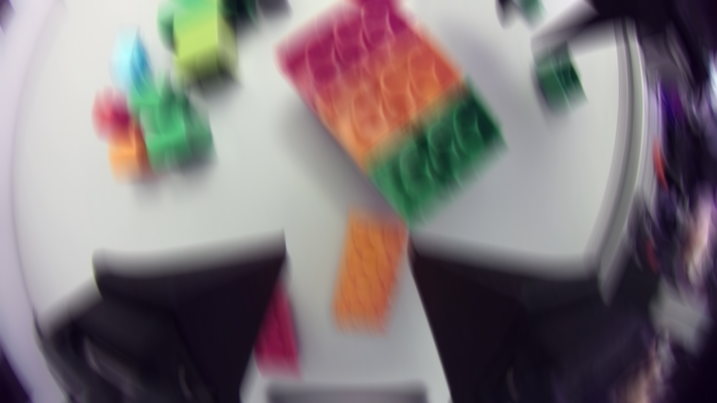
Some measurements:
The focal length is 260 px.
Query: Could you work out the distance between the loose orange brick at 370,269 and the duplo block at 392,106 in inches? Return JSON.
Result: {"value_in": 3.2}
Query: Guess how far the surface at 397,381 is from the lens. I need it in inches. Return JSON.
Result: {"value_in": 6.1}
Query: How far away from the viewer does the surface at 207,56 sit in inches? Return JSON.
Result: {"value_in": 4.3}
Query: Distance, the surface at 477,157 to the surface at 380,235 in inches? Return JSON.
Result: {"value_in": 2.4}
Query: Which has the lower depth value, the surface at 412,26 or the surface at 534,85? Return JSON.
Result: {"value": "surface at 412,26"}
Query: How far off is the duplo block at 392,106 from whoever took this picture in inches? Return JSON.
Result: {"value_in": 4.0}
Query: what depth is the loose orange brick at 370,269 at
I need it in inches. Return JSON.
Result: {"value_in": 5.1}
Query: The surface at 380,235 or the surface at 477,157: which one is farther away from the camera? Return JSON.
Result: {"value": "surface at 380,235"}
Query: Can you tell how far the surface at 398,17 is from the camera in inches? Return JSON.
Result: {"value_in": 4.0}
